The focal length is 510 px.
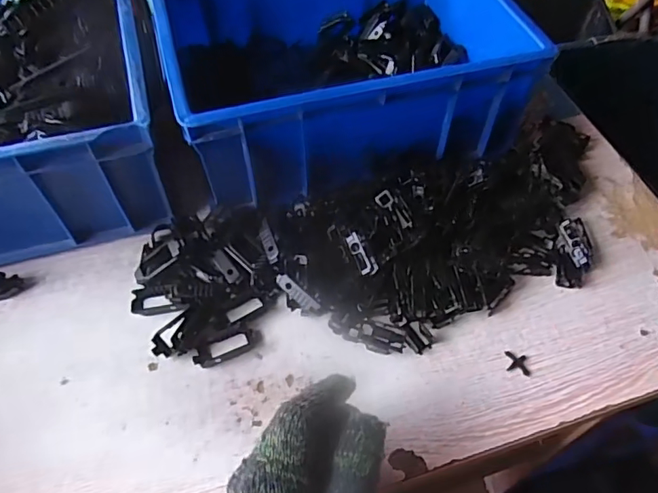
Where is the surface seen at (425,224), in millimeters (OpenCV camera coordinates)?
(85, -20, 443)

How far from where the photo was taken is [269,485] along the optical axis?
284 millimetres

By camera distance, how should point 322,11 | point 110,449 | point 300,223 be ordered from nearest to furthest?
point 110,449 < point 300,223 < point 322,11

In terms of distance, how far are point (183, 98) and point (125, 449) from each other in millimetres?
265

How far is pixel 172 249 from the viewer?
0.43 m

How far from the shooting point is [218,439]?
0.38 meters

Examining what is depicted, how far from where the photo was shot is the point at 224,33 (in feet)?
1.99

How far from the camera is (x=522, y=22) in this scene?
18.69 inches

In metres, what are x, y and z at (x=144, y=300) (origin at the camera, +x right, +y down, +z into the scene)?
(-0.156, 0.046, 0.444)

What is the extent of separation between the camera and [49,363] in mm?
415

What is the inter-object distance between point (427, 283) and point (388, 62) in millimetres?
298

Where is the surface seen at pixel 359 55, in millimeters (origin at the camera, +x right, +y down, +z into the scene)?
(37, -225, 598)

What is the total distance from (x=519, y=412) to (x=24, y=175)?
1.353ft

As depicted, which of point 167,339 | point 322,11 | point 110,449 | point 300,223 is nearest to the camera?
point 110,449

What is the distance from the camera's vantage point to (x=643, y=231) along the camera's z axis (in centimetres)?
48.7

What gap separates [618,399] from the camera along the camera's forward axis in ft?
1.29

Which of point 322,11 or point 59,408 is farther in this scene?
point 322,11

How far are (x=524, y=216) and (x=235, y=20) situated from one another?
386 millimetres

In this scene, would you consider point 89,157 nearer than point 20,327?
Yes

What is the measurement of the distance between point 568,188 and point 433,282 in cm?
19.3

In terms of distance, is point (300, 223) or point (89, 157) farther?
point (300, 223)

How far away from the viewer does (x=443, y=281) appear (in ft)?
1.40

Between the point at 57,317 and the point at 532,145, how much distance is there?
490mm
